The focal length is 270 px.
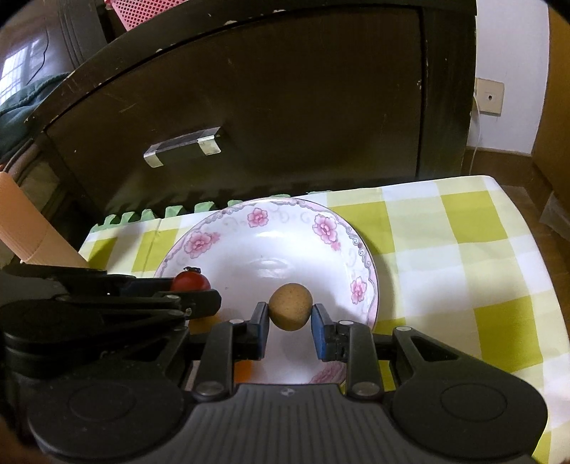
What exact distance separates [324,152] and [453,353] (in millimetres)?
208

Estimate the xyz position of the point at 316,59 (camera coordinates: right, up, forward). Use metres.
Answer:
(0.023, 0.145, 0.165)

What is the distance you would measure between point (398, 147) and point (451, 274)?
12.0 centimetres

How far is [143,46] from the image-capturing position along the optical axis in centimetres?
15.5

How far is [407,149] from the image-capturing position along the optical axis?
0.700ft

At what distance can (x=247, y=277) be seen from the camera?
221 millimetres

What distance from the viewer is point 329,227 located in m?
0.205

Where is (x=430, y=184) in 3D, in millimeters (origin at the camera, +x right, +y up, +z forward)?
(141, 62, 228)

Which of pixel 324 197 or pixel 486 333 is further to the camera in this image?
pixel 324 197

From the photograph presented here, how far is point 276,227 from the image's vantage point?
23.3cm

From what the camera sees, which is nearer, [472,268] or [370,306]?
[370,306]

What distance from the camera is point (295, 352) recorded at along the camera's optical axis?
17.4cm

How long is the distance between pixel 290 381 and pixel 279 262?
0.097 metres

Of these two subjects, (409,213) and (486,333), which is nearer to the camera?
(486,333)

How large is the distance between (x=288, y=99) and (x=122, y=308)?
194mm

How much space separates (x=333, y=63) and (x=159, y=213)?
0.923 feet

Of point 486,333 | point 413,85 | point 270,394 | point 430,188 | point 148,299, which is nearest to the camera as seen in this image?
point 270,394

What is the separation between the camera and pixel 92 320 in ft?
0.258

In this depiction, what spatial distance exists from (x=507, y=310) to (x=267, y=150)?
251 mm

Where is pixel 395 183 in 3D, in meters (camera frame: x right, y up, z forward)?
(0.109, 0.065, 0.246)

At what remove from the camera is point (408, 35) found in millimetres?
132

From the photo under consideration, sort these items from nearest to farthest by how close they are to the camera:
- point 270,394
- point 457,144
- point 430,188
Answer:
point 270,394, point 457,144, point 430,188

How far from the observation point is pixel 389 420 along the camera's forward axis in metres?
0.045
